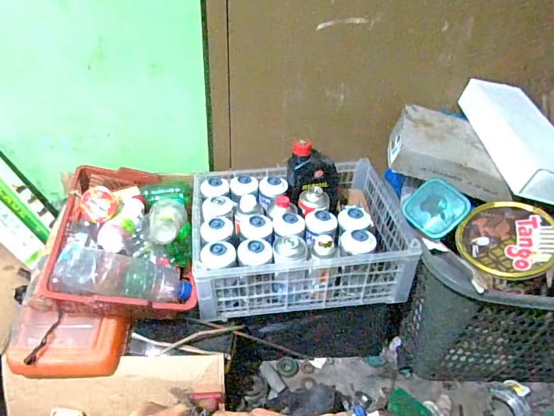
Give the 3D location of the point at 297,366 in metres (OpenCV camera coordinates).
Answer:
(0.046, 0.363, 0.930)

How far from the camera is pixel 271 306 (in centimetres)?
79.9

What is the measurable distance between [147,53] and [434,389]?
92.9 cm

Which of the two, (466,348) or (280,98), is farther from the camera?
(280,98)

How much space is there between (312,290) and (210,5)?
58.9 cm

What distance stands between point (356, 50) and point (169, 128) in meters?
0.44

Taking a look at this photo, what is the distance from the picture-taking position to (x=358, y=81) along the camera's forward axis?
0.91 m

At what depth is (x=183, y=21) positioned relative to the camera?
77.4 centimetres

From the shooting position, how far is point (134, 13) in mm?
750

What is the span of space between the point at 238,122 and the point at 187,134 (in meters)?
0.12

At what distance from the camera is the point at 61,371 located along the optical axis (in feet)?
2.26

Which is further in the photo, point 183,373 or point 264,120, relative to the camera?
point 264,120

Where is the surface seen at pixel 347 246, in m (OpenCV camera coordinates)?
(0.131, 0.073, 0.769)

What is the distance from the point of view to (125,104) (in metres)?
0.84

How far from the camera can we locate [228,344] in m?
0.79

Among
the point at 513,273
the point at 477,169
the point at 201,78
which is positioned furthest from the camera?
the point at 201,78

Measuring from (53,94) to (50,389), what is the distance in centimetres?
59.8

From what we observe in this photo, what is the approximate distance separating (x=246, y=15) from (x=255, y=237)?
0.45 m

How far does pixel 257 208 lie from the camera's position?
0.86 meters

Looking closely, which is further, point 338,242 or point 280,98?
point 280,98

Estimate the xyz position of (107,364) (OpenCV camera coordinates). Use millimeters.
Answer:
(-307, 282, 707)

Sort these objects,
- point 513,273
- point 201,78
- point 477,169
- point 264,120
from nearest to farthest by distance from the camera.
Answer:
1. point 513,273
2. point 477,169
3. point 201,78
4. point 264,120

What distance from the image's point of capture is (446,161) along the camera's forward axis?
2.465ft
